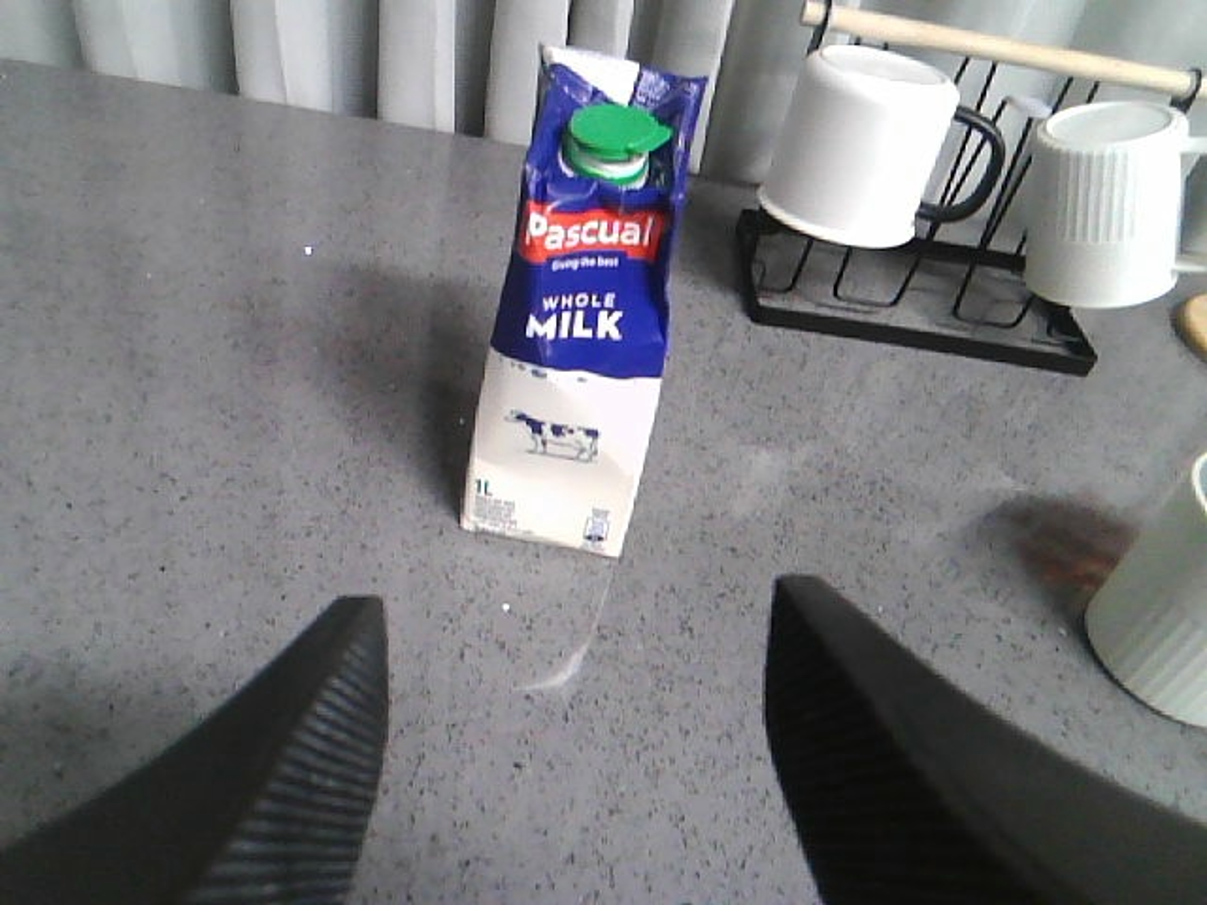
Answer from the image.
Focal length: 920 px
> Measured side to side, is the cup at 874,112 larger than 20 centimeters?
No
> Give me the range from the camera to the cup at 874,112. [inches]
19.4 inches
